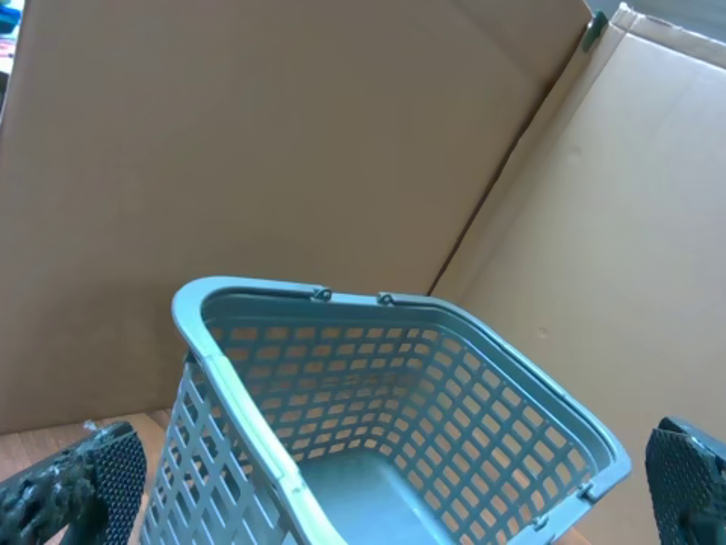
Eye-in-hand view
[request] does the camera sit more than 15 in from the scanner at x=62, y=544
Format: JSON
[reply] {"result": null}
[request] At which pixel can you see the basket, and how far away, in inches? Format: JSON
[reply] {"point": [368, 305], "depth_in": 21.3}
